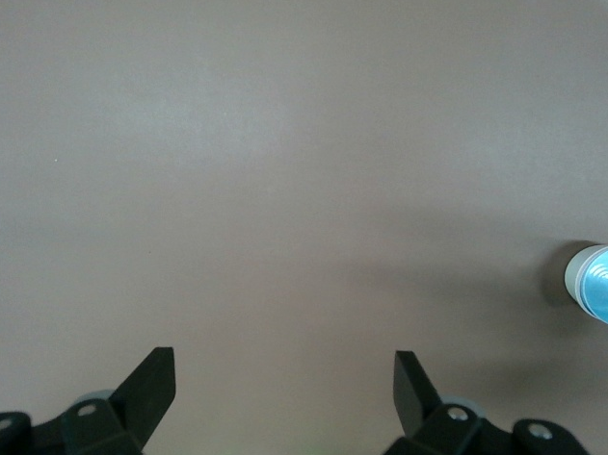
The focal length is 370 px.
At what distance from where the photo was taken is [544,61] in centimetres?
53.7

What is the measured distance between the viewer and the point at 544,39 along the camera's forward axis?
0.533 metres

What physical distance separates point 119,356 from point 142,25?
0.548 m

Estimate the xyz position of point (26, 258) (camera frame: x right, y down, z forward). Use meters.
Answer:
(-0.474, 0.053, 0.637)

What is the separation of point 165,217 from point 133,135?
0.139 metres

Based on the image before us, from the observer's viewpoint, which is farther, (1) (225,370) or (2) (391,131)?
(1) (225,370)

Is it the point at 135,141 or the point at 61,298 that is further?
the point at 61,298

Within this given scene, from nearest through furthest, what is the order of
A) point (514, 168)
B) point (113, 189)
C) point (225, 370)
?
point (514, 168)
point (113, 189)
point (225, 370)

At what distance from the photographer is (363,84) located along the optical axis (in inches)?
21.97

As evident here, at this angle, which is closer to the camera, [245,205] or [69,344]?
[245,205]

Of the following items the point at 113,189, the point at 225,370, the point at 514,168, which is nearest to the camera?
the point at 514,168

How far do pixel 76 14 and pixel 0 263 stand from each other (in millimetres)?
429

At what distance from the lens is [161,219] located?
2.006 ft

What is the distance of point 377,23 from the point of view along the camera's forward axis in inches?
21.35

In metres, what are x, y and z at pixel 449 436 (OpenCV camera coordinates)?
(0.037, 0.054, 0.094)

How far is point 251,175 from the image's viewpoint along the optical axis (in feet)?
1.938

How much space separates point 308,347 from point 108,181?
16.94 inches

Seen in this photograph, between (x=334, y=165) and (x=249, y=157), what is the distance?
0.134 metres

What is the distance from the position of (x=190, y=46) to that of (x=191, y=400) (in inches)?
23.37

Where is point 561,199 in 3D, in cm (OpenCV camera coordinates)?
(39.7, -4.3, 56.8)

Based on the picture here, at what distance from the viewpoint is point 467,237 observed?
58.6 centimetres

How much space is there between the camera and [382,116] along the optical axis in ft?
1.851

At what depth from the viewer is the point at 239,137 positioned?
1.909 ft
